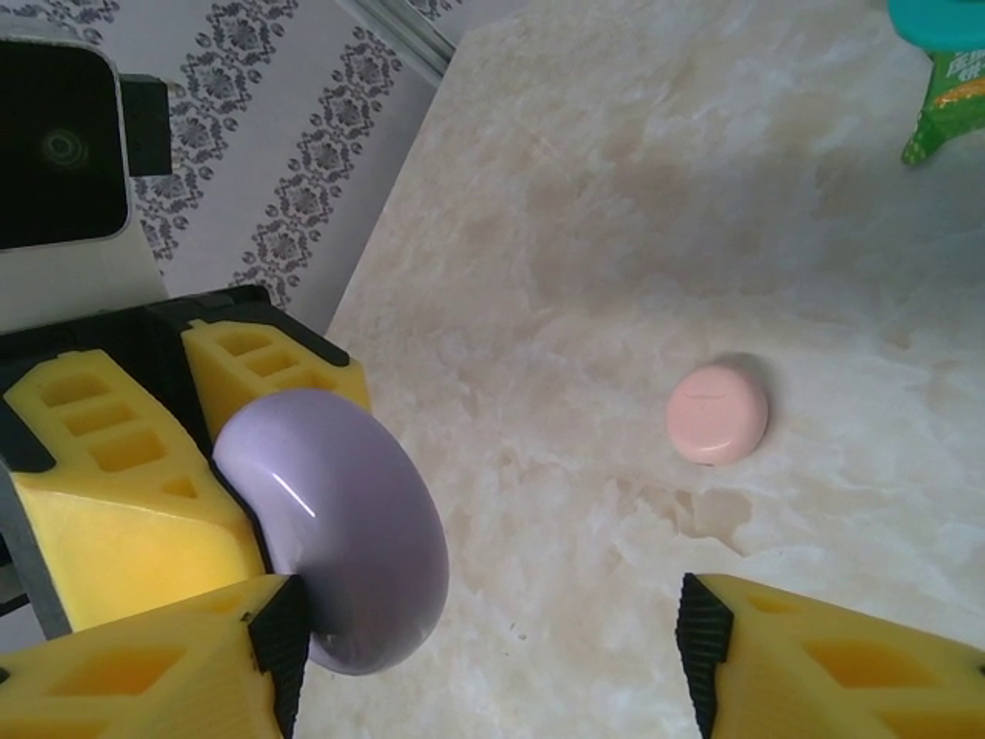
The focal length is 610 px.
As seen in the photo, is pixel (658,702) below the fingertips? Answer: Yes.
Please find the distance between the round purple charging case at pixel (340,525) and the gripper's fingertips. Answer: The distance from the fingertips to the round purple charging case at pixel (340,525) is 2.7 centimetres.
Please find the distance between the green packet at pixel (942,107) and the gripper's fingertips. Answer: The distance from the fingertips to the green packet at pixel (942,107) is 29.7 centimetres.
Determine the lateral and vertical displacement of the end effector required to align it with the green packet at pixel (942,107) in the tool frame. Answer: To center the green packet at pixel (942,107) on the tool axis, the gripper moves 19.5 centimetres right and 6.4 centimetres up.
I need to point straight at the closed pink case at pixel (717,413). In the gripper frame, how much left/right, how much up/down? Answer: To center the closed pink case at pixel (717,413) on the tool axis, the gripper moves 10.4 centimetres right and 6.4 centimetres down.
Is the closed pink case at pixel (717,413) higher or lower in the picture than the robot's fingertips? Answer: The closed pink case at pixel (717,413) is higher in the picture.
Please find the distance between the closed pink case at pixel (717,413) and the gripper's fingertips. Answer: The distance from the fingertips to the closed pink case at pixel (717,413) is 21.3 centimetres.
